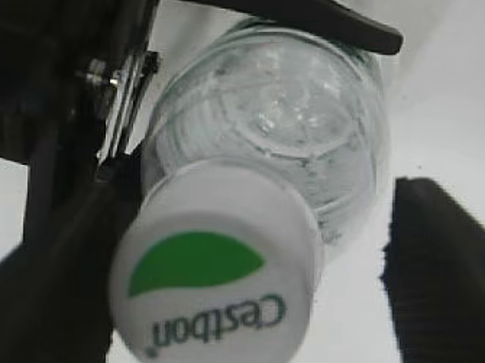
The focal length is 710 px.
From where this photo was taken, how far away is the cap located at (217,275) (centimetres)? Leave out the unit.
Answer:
11
